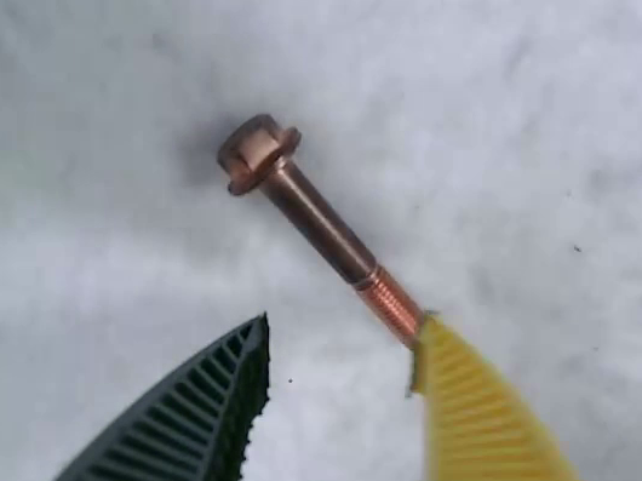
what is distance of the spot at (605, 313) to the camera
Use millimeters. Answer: 164mm.
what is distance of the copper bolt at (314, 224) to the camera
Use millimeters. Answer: 132mm.
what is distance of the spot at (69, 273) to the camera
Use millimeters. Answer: 135mm.
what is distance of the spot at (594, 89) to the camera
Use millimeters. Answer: 144mm.
